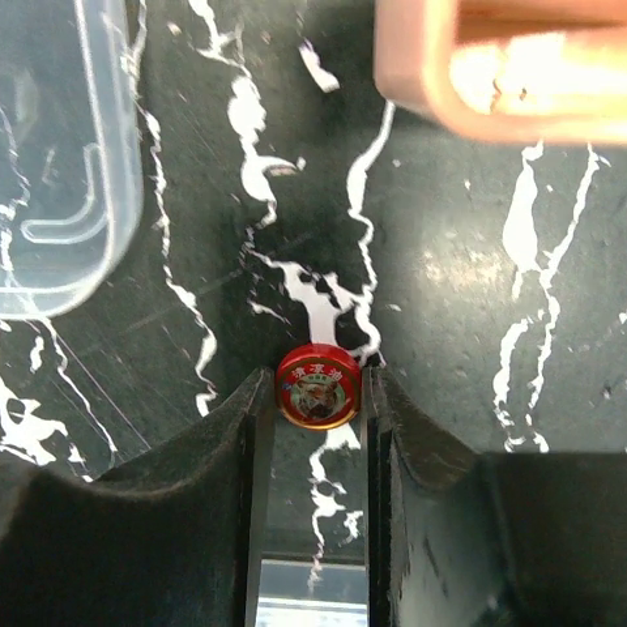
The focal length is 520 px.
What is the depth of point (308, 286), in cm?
14.1
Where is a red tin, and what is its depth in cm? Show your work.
Pixel: (319, 387)
Endpoints: (318, 344), (318, 430)
Size in the image = 430 - 344 = 86 px
Real size ~ 2.5 cm
Distance = focal length * real size / size in the image = 520 * 2.5 / 86 = 15.1 cm
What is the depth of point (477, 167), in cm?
12.8
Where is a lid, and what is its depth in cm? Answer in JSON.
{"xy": [22, 145], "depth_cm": 12.5}
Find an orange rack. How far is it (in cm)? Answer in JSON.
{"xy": [558, 67], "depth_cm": 11.7}
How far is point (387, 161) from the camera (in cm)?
12.7
